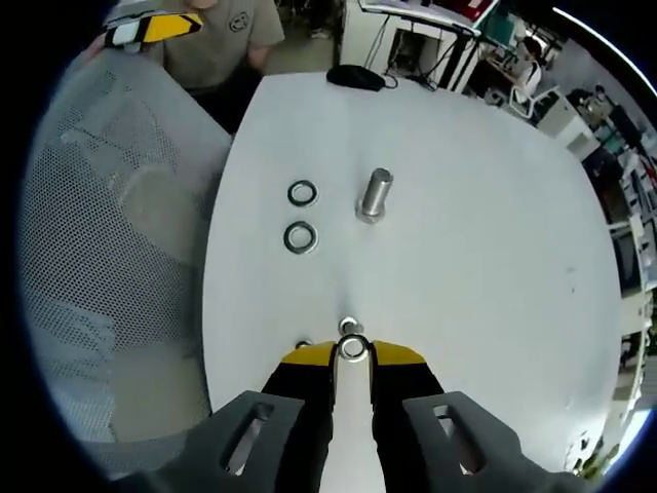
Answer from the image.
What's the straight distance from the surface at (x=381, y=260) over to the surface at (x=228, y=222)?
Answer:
17.7cm
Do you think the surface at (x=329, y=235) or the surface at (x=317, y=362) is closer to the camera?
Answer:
the surface at (x=317, y=362)
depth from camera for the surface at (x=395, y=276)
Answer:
22.1cm
